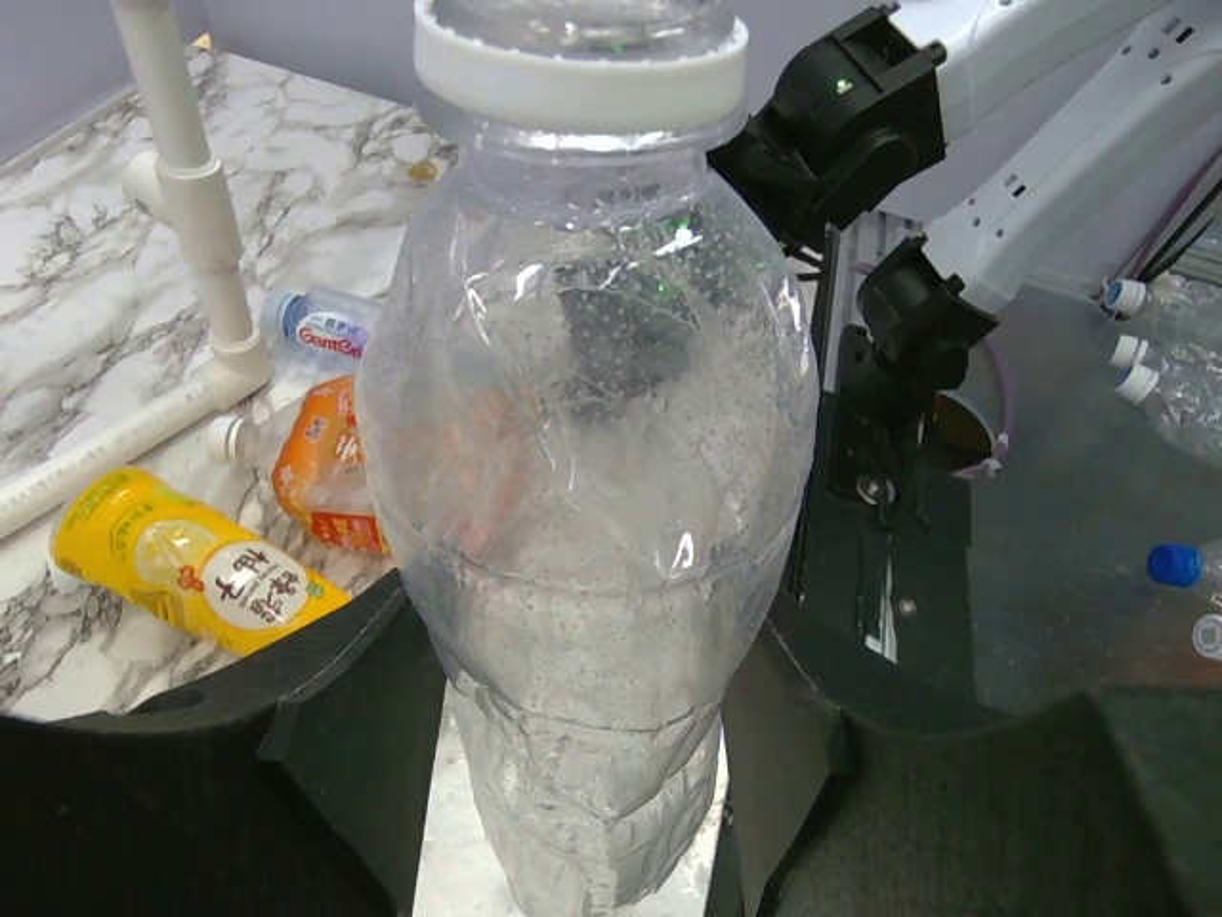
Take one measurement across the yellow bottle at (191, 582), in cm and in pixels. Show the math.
Real span ≈ 6.3 cm
Edge pixels: (171, 624), (224, 518)
Span in the image = √((224 - 171)² + (624 - 518)²) = 119 px
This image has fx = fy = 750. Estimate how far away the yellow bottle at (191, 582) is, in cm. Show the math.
Distance = focal length × real span / span in the image = 750 × 6.3 / 119 = 39.7 cm
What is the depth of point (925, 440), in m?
0.623
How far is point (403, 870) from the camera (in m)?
0.110
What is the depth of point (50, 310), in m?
0.556
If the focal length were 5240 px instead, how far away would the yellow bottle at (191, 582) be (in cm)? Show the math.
Distance = focal length × real span / span in the image = 5240 × 6.3 / 119 = 277.4 cm
